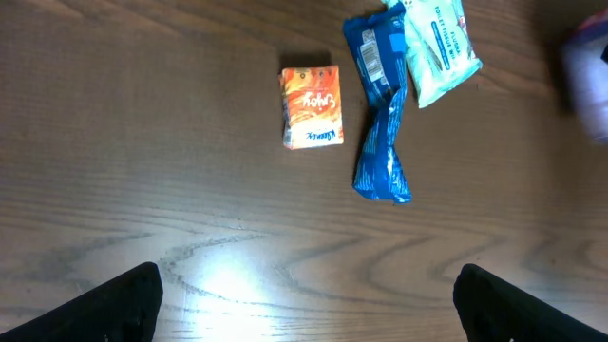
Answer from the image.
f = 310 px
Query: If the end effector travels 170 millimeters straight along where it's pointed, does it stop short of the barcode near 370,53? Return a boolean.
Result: true
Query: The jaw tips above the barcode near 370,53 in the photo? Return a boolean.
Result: false
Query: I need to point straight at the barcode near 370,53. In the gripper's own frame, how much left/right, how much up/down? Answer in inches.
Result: right: 2.4, then up: 1.8
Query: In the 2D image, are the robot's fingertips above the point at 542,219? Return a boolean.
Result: false
